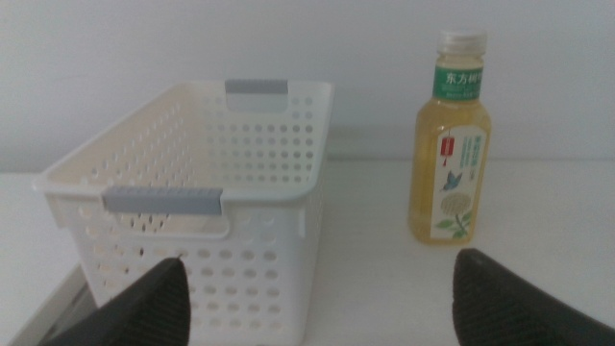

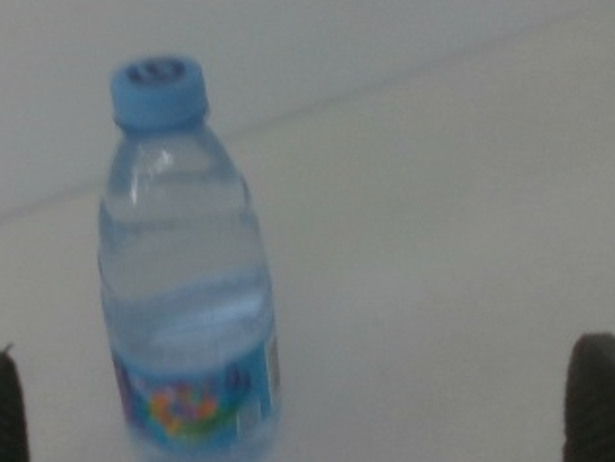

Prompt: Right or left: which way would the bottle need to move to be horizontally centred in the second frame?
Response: right

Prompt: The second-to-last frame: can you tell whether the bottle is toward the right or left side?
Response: right

